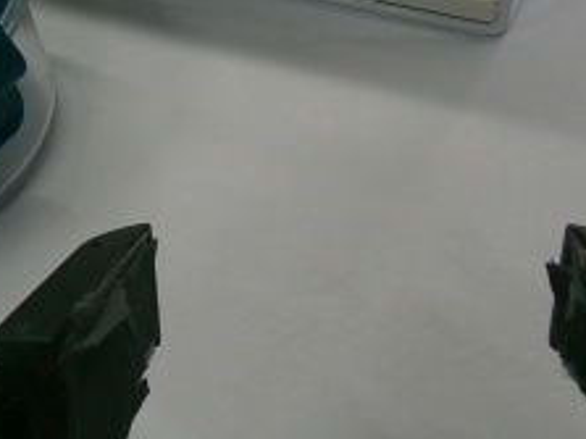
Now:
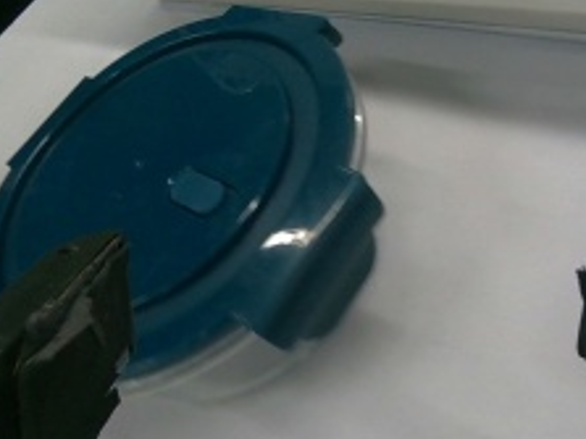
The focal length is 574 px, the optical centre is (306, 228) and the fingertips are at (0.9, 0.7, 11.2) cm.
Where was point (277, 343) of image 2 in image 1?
out of view
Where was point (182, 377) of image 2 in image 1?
out of view
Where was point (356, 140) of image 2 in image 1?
[8, 1]
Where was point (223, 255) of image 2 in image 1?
out of view
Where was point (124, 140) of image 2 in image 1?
out of view
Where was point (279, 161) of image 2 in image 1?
out of view
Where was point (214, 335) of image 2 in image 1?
out of view
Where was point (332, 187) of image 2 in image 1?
out of view
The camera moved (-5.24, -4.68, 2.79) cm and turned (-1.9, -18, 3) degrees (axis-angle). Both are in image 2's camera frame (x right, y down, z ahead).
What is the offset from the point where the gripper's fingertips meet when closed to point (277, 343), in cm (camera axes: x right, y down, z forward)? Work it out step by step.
In image 1: out of view, so can't triangulate
Depth ~ 14.6 cm
Right of the camera = (x - centre x) * depth / focal length = (277 - 306) * 14.6 / 574 = -0.7 cm
Down from the camera = (y - centre y) * depth / focal length = (343 - 228) * 14.6 / 574 = 2.9 cm
From the fingertips = (right, down, depth) - fingertips = (-0.7, 2.9, 14.6) - (0.9, 0.7, 11.2) = (-1.6, 2.2, 3.4) cm
Would closing now pinch that exact spot? no
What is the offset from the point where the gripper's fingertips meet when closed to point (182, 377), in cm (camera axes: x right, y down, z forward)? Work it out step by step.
In image 1: out of view, so can't triangulate
Depth ~ 15.6 cm
Right of the camera = (x - centre x) * depth / focal length = (182 - 306) * 15.6 / 574 = -3.4 cm
Down from the camera = (y - centre y) * depth / focal length = (377 - 228) * 15.6 / 574 = 4.0 cm
From the fingertips = (right, down, depth) - fingertips = (-3.4, 4.0, 15.6) - (0.9, 0.7, 11.2) = (-4.3, 3.3, 4.4) cm
Would closing now pinch that exact spot? no
